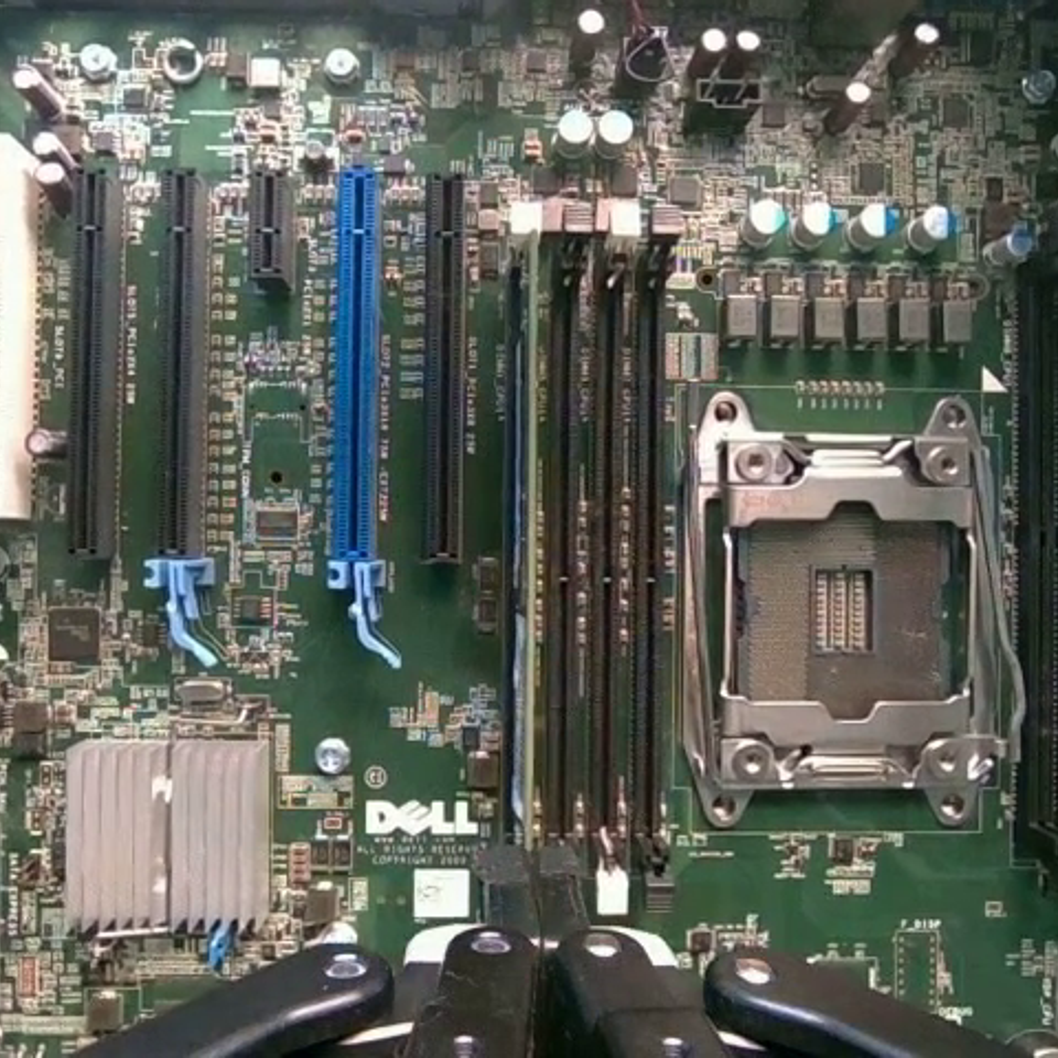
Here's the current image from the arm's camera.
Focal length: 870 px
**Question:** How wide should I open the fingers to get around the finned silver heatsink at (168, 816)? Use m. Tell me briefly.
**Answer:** Looks like 0.045 m.

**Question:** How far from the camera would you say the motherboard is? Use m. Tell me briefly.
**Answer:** Roughly 0.208 m from the viewpoint.

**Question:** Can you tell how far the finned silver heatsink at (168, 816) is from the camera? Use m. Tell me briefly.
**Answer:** Maybe 0.200 m.

